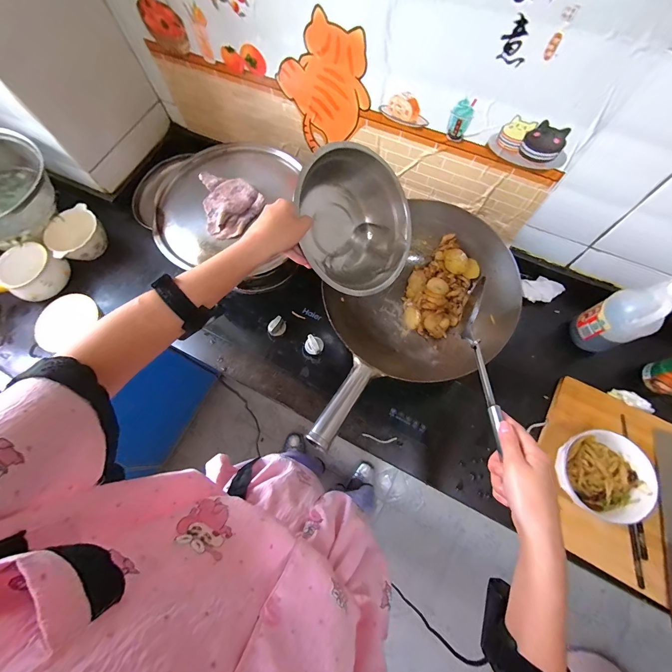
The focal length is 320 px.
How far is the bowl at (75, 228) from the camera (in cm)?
76.4
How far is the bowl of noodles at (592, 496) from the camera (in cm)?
53.2
